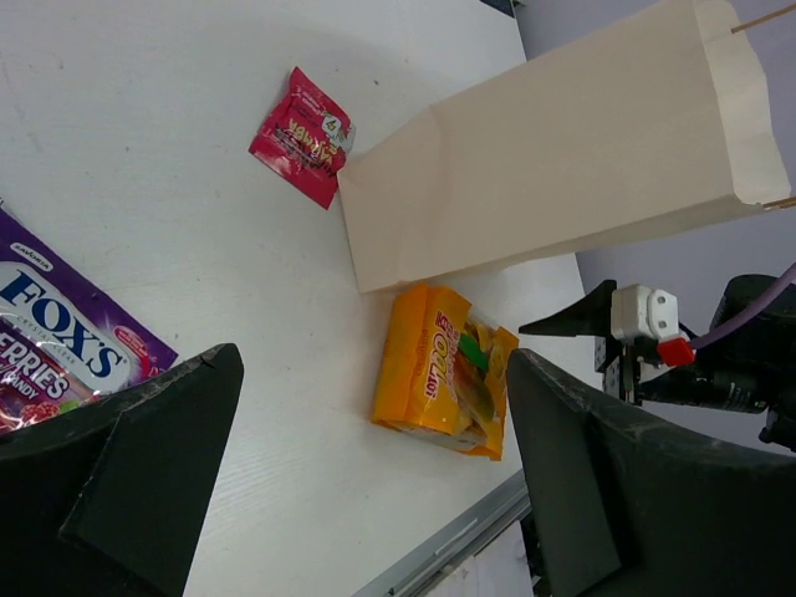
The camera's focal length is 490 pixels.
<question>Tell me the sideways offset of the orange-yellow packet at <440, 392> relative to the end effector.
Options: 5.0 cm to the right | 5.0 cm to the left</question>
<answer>5.0 cm to the right</answer>
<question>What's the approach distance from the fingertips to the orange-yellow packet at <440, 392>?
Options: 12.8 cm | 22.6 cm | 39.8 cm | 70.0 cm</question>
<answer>12.8 cm</answer>
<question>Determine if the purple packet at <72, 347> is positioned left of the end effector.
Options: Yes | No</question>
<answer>Yes</answer>
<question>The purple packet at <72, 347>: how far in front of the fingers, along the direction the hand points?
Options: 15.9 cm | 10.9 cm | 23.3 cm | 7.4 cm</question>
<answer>7.4 cm</answer>
